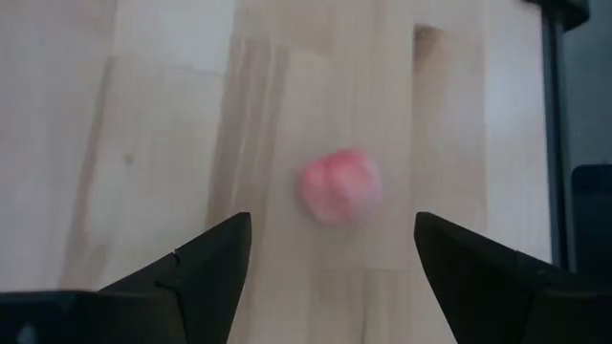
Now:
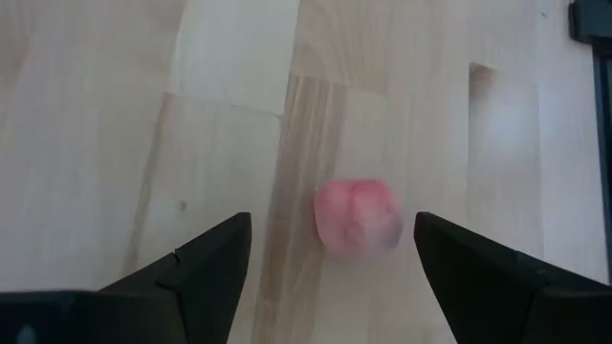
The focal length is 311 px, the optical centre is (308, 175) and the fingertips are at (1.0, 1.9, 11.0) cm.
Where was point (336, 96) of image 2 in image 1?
[278, 57]
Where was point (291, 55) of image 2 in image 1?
[233, 18]
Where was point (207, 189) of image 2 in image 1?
[151, 143]
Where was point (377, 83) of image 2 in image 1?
[319, 44]
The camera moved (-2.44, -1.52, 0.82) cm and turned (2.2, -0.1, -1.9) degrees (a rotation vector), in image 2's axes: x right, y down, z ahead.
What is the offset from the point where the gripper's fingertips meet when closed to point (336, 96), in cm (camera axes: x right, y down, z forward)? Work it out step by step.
In image 1: (278, 57)
Lens distortion: small
Corrected for the turn = (278, 57) rotated by (-2.2, 0.1, 1.9) degrees = (283, 70)
Shift in x = 283 - 336 = -53 px
Pixels from centre = 283 - 308 = -25 px
Depth = (focal length * move right - pixels from centre * move ahead) / shift = (311 * (-2.44) - (-25) * 0.82) / (-53) = (-758.84 - (-20.5)) / (-53) = -738.34 / (-53) = 13.9 cm
Right of the camera = (x - centre x) * depth / focal length = (336 - 308) * 13.9 / 311 = 1.3 cm
Down from the camera = (y - centre y) * depth / focal length = (96 - 175) * 13.9 / 311 = -3.5 cm
Offset = (right, down, depth) - fingertips = (1.3, -3.5, 13.9) - (1.0, 1.9, 11.0) = (0.3, -5.4, 2.9) cm
Between the fingers? no
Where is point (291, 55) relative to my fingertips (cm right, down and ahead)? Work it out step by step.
In image 1: (233, 18)
Lens distortion: small
Corrected for the turn = (233, 18) rotated by (-2.2, 0.1, 1.9) degrees = (240, 30)
Shift in x = 240 - 291 = -51 px
Pixels from centre = 240 - 308 = -68 px
Depth = (focal length * move right - pixels from centre * move ahead) / shift = (311 * (-2.44) - (-68) * 0.82) / (-51) = (-758.84 - (-55.76)) / (-51) = -703.08 / (-51) = 13.8 cm
Right of the camera = (x - centre x) * depth / focal length = (291 - 308) * 13.8 / 311 = -0.8 cm
Down from the camera = (y - centre y) * depth / focal length = (55 - 175) * 13.8 / 311 = -5.3 cm
Offset = (right, down, depth) - fingertips = (-0.8, -5.3, 13.8) - (1.0, 1.9, 11.0) = (-1.8, -7.2, 2.8) cm
Between the fingers? no
